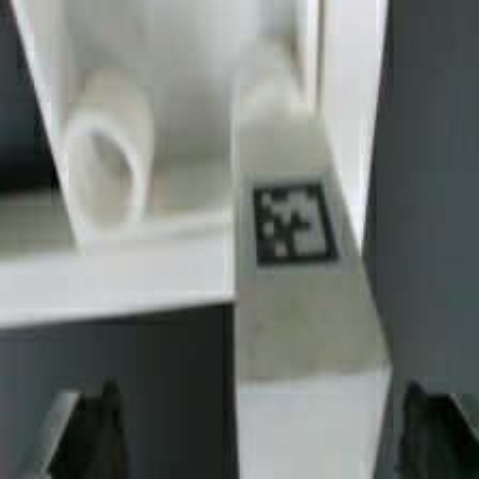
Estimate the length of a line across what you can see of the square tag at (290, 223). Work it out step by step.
Physical size ≈ 2.0 cm
Opposite edges: (255, 226), (329, 221)
Size in the image = sqrt((329 - 255)^2 + (226 - 221)^2) = 74 px
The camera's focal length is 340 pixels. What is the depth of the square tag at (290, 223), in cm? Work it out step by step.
Distance = focal length * physical size / size in the image = 340 * 2.0 / 74 = 9.2 cm
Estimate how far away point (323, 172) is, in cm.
10.1
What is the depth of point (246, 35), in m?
0.145
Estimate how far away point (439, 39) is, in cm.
15.0
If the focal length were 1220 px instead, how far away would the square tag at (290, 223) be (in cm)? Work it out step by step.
Distance = focal length * physical size / size in the image = 1220 * 2.0 / 74 = 33.0 cm
